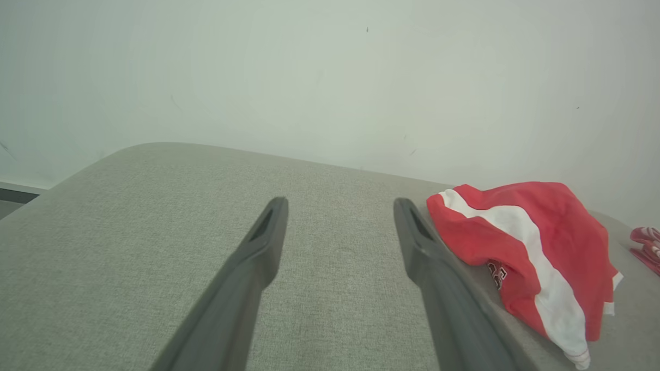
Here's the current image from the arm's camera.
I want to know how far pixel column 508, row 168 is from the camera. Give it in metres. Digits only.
0.711
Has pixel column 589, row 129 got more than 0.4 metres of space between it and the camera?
Yes.
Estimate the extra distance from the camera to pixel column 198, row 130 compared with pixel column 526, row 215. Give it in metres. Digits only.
0.378
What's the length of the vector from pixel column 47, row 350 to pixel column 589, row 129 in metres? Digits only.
1.040
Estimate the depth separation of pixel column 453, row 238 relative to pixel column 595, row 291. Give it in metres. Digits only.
0.086
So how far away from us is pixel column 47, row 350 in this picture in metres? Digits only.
0.162
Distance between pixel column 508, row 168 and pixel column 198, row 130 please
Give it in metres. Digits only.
0.814
